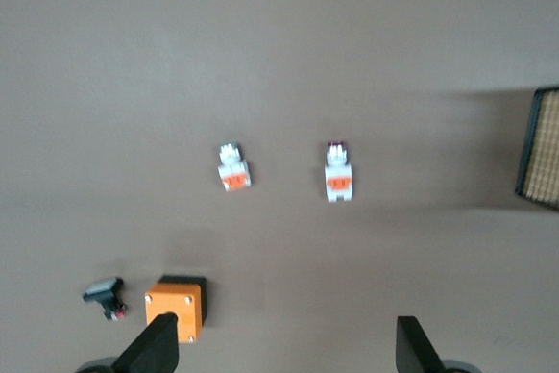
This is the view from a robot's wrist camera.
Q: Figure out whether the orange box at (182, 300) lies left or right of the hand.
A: Left.
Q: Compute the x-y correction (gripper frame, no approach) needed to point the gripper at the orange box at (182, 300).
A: Left: 17.4 centimetres and down: 11.9 centimetres.
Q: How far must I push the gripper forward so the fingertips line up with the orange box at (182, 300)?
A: 36.0 centimetres.
